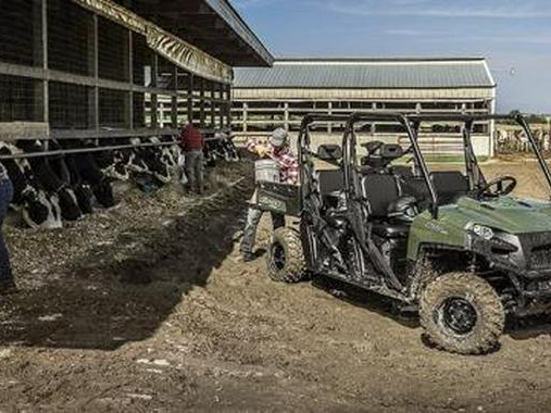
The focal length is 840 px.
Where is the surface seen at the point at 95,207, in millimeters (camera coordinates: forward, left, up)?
(12647, 2713, -8)

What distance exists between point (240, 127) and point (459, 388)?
125 ft

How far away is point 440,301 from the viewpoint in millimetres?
6639

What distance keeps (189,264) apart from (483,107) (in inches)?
1407

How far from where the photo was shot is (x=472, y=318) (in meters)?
6.57

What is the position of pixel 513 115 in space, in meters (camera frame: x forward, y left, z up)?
(8.04, -2.25, 0.86)

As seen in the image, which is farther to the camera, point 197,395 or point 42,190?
point 42,190

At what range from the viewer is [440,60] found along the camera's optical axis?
49849 mm

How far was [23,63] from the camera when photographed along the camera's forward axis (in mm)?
12289

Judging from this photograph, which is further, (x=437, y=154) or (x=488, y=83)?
(x=488, y=83)

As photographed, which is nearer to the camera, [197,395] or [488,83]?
[197,395]

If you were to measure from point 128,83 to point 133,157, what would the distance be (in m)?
1.36

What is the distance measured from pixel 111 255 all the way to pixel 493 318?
16.4 ft

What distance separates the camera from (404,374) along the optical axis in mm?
6076

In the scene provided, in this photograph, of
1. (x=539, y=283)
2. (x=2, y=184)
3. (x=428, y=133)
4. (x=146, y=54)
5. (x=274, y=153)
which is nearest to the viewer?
(x=539, y=283)

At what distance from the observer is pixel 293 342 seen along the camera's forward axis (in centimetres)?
675

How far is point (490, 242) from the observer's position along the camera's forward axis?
21.3ft

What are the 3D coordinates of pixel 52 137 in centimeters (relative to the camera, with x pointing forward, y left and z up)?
(1144, 303, 94)

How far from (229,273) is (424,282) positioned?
127 inches

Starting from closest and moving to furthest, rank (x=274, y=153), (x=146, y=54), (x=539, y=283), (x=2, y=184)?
(x=539, y=283)
(x=2, y=184)
(x=274, y=153)
(x=146, y=54)

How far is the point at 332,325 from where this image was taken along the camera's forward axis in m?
7.44

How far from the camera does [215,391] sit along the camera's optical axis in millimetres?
5391

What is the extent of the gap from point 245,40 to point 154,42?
6.22 meters
